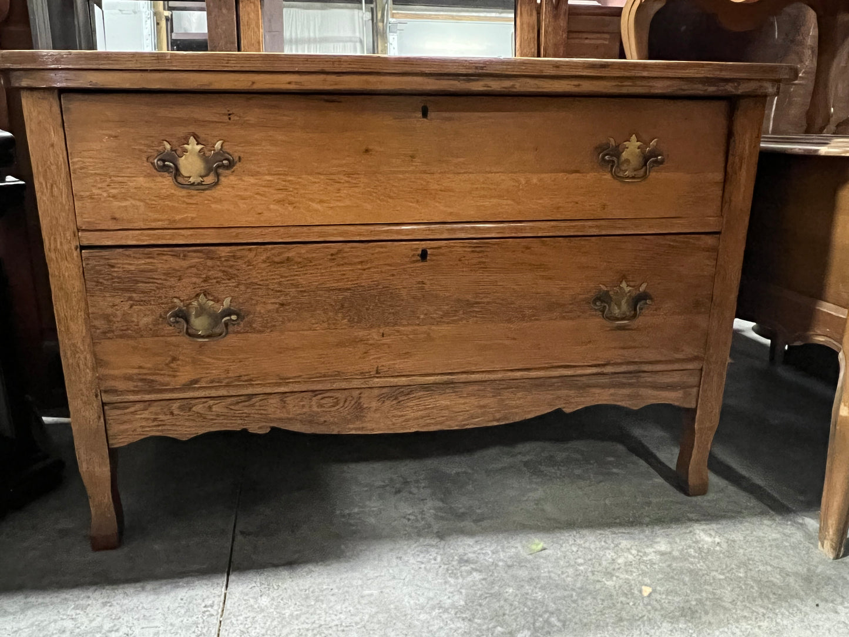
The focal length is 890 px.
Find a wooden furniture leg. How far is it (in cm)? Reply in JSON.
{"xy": [72, 311], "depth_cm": 121.5}
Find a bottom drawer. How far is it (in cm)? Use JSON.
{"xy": [393, 311], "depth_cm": 128.9}
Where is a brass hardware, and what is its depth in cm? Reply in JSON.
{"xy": [194, 164], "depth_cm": 118.4}
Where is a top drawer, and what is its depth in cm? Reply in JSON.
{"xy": [388, 160], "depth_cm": 122.7}
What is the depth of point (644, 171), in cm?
129.4
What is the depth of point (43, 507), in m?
1.46
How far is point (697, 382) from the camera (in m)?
1.42
